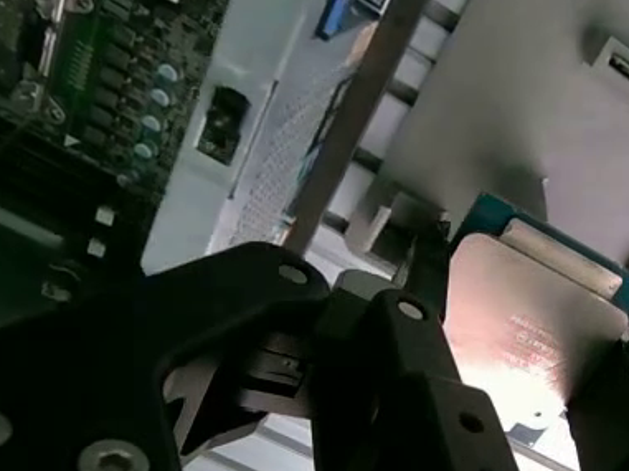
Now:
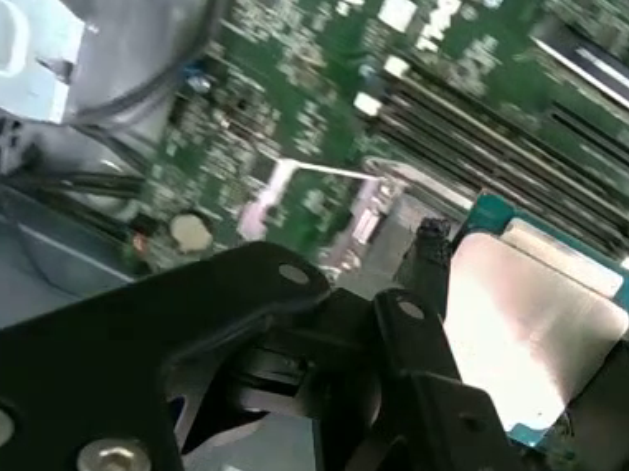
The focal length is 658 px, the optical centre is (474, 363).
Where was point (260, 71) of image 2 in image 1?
out of view
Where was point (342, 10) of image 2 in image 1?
out of view
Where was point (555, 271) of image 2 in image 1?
moved
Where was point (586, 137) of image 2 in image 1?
out of view
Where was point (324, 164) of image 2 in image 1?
out of view
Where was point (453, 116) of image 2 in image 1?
out of view
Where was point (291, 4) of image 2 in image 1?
out of view
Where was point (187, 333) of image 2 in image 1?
on the gripper
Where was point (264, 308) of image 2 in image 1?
on the gripper
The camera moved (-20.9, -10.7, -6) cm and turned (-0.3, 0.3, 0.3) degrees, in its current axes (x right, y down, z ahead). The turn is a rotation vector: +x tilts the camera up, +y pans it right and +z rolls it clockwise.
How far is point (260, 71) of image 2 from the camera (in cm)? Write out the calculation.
Same point in image 1: out of view, so can't triangulate
Estimated depth: about 30.3 cm
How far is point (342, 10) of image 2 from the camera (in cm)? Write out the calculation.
Same point in image 1: out of view, so can't triangulate
Estimated depth: about 28.9 cm
